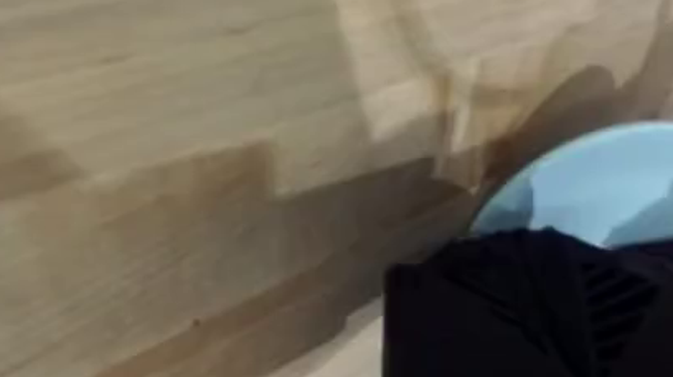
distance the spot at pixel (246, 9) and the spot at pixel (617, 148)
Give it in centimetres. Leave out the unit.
13.0
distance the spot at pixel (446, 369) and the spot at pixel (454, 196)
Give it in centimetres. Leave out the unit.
6.5
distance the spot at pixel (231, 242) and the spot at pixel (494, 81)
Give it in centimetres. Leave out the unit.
8.6
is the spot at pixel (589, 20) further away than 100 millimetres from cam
yes
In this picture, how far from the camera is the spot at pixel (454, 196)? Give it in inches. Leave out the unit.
7.2
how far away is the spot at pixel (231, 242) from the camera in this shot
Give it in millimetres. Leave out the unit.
127
